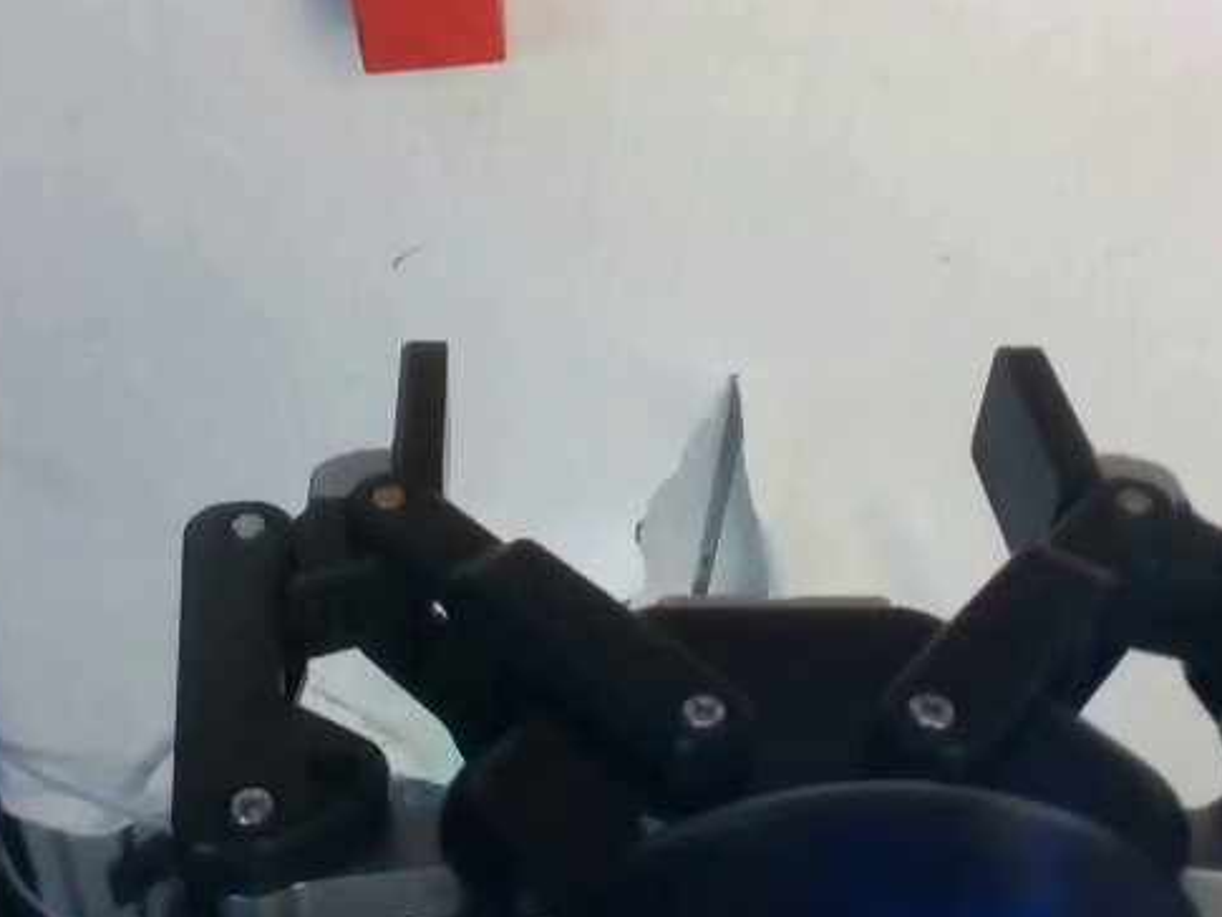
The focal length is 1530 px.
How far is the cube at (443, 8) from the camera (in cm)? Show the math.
Physical size ≈ 5.1 cm
Endpoints: (350, 16), (504, 4)
Apparent size = √((504 − 350)² + (16 − 4)²) = 154 px
Depth = focal length × physical size ÷ apparent size = 1530 × 5.1 ÷ 154 = 50.7 cm
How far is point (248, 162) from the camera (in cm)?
60.4
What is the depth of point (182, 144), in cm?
59.9
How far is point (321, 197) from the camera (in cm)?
61.6
